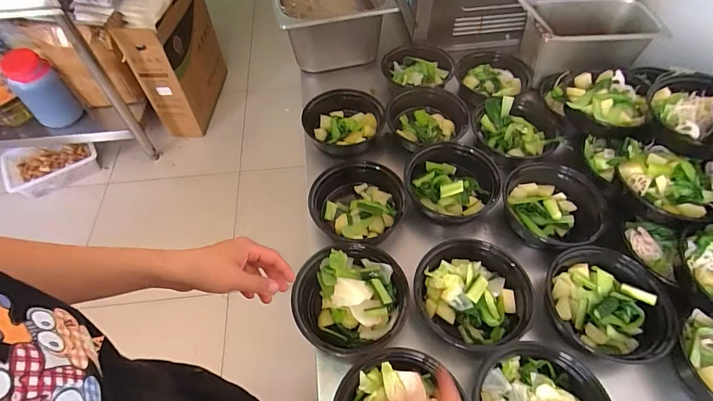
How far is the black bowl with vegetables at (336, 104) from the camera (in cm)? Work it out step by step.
Edges: (301, 122), (385, 122)
Real size ~ 17.4 cm
Size in pixels = 385 - 301 = 84 px
Focal length ~ 370 px
Distance = focal length * real size / size in pixels = 370 * 17.4 / 84 = 76.6 cm
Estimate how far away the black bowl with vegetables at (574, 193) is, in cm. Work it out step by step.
Edges: (504, 206), (607, 206)
Real size ~ 17.9 cm
Size in pixels = 607 - 504 = 103 px
Distance = focal length * real size / size in pixels = 370 * 17.9 / 103 = 64.3 cm
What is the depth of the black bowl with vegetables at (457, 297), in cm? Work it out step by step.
Edges: (413, 296), (533, 296)
Real size ~ 18.0 cm
Size in pixels = 533 - 413 = 120 px
Distance = focal length * real size / size in pixels = 370 * 18.0 / 120 = 55.5 cm
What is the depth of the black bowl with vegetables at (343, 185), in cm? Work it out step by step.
Edges: (307, 199), (407, 199)
Real size ~ 17.4 cm
Size in pixels = 407 - 307 = 100 px
Distance = focal length * real size / size in pixels = 370 * 17.4 / 100 = 64.4 cm
